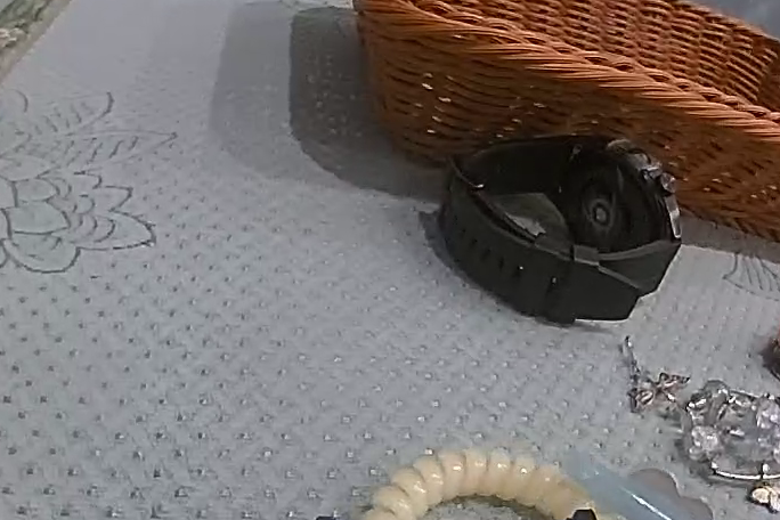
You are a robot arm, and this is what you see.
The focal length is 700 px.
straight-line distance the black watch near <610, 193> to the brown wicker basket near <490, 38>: 6 cm
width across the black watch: 7 cm
